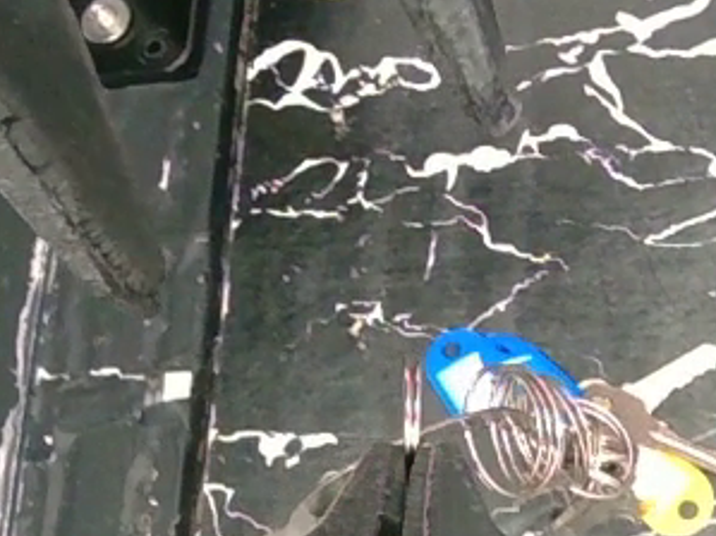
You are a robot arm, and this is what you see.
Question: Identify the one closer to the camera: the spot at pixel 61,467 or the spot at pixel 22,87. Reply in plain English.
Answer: Going with the spot at pixel 22,87.

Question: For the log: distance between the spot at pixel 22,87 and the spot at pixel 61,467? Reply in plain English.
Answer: Approximately 265 millimetres.

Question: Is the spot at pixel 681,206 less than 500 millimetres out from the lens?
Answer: yes

